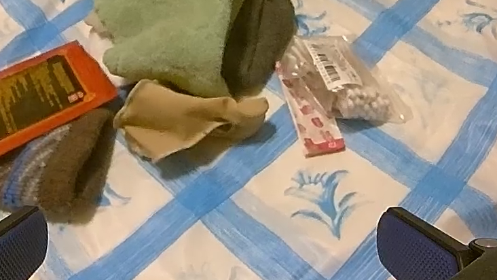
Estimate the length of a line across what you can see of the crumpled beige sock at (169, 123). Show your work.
Actual span ≈ 9.9 cm
Endpoints: (115, 116), (254, 134)
Apparent span = √((254 - 115)² + (134 - 116)²) = 140 px
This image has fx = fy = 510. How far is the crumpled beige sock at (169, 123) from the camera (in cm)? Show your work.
Depth = focal length · actual span / apparent span = 510 · 9.9 / 140 = 36.1 cm
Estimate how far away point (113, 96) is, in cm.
37.9
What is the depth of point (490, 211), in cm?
29.5
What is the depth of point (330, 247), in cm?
30.1
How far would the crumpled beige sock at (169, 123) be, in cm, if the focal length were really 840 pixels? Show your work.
Depth = focal length · actual span / apparent span = 840 · 9.9 / 140 = 59.4 cm
